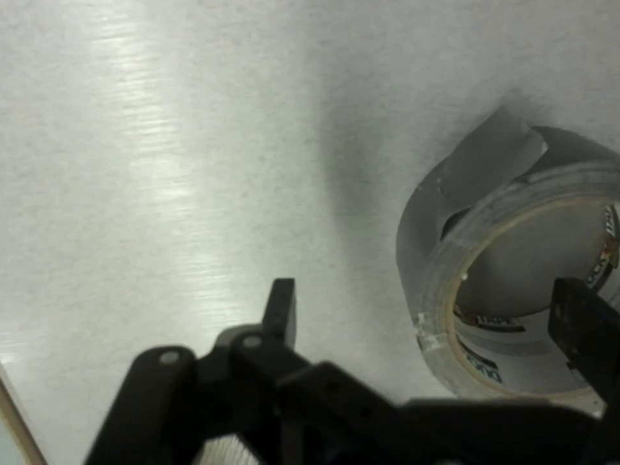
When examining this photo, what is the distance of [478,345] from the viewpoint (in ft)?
0.625

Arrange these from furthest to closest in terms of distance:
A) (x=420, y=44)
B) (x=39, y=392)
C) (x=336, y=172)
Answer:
(x=39, y=392)
(x=336, y=172)
(x=420, y=44)

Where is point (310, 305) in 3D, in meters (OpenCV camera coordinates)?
(0.000, 0.034, 0.218)

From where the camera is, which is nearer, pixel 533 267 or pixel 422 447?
pixel 422 447

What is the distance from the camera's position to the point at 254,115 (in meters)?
0.183

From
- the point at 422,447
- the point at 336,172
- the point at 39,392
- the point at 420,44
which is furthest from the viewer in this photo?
the point at 39,392

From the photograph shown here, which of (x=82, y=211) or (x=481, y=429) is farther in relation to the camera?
(x=82, y=211)

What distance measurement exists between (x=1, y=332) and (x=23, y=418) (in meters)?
0.054

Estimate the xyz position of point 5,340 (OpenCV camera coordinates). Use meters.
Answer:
(-0.146, 0.052, 0.233)

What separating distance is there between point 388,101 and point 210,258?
10.0 cm

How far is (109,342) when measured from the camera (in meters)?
0.231

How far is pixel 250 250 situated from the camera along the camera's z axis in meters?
0.208

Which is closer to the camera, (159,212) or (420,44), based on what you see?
(420,44)

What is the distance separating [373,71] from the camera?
17.4cm

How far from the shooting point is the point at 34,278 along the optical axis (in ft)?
0.716

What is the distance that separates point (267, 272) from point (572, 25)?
0.152 meters

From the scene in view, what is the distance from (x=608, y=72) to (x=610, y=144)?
28 mm

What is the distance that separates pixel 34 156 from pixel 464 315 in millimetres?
192

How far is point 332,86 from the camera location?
6.97 inches

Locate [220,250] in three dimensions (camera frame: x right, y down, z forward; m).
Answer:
(-0.039, 0.008, 0.208)

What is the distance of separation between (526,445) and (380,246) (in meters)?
0.125

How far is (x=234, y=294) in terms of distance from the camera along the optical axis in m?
0.217

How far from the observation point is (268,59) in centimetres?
17.4
